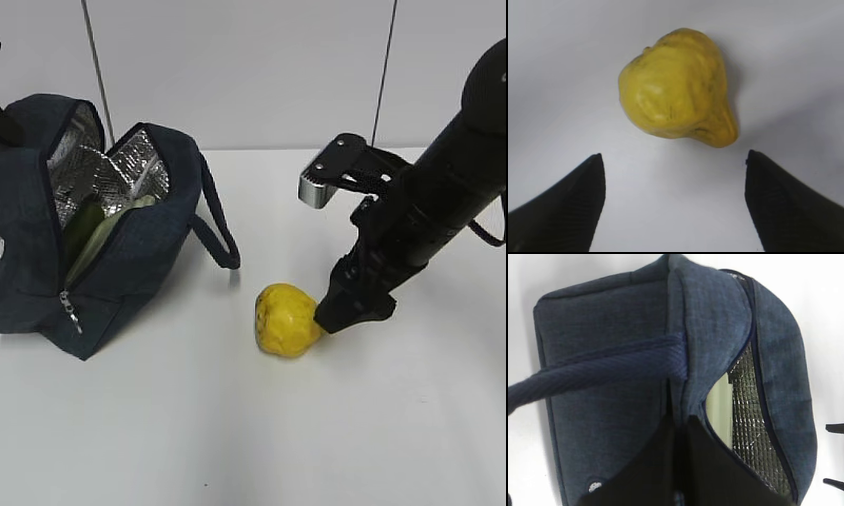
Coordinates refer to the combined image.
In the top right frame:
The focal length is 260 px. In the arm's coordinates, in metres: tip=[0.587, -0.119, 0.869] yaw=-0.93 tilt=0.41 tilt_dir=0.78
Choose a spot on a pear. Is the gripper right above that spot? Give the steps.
Pear: pixel (676, 87)
Going straight down, the gripper lands at: (679, 144)
Gap right in the image ≈ 0.001 m
Gap up in the image ≈ 0.040 m
Image right, in the arm's axes = (cos(yaw), sin(yaw)) = (cos(-0.93), sin(-0.93)) = (0.598, -0.802)
Image up, in the arm's axes = (-sin(yaw), cos(yaw)) = (0.802, 0.598)
Move = gap right × image right + gap up × image up = 0.001 × (0.598, -0.802) + 0.040 × (0.802, 0.598) = (0.033, 0.023) m
Target = tip + move = (0.587, -0.119) + (0.033, 0.023) = (0.620, -0.096) m
Length of the move = √(0.033² + 0.023²) = 0.040 m
Lined up (within 0.02 m)? 0.040 ≥ 0.02, so no
